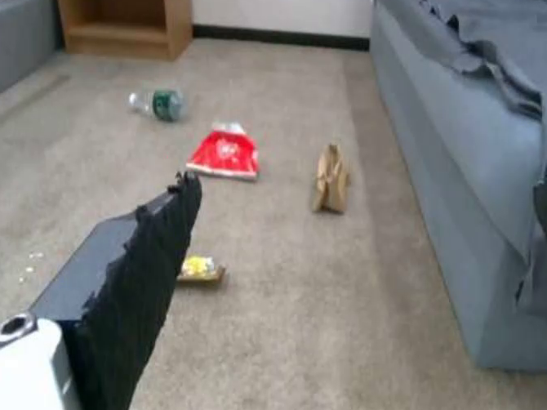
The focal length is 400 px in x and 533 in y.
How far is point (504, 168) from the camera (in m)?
0.47
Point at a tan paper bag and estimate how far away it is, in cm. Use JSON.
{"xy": [332, 177], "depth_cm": 88.3}
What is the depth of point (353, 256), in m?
0.78
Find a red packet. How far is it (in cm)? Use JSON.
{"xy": [226, 153], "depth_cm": 95.2}
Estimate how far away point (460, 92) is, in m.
0.60
